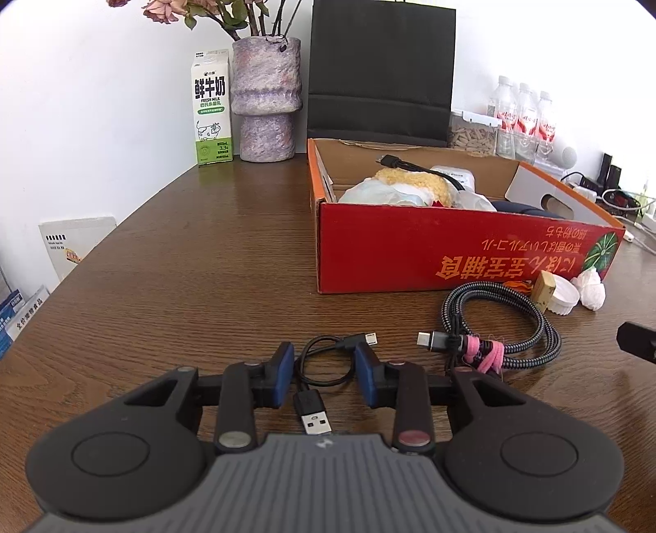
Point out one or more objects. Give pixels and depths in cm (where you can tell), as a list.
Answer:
- table (184, 267): 25.1 cm
- short black cable (323, 369)

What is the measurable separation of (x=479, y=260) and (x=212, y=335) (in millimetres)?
198

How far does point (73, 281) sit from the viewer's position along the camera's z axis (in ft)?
0.744

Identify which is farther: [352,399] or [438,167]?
[438,167]

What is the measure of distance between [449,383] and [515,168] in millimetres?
442

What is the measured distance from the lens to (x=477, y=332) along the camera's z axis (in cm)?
19.1

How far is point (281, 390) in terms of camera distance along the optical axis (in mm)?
101

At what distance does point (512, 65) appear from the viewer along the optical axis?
0.472 meters

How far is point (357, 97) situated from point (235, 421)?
53.2 centimetres

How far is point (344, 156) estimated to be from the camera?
37.8cm

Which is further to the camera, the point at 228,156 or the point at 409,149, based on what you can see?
the point at 228,156

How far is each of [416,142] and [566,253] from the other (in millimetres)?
364

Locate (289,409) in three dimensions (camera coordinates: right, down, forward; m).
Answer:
(-0.019, 0.069, 0.146)

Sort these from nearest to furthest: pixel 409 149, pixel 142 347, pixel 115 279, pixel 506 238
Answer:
pixel 142 347 < pixel 506 238 < pixel 115 279 < pixel 409 149

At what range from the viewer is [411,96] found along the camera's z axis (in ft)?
1.493

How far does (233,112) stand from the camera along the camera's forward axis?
1.708 ft

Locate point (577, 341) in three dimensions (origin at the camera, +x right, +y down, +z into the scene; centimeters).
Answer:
(19.9, 5.3, 17.7)

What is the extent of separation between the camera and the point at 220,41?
1.581ft
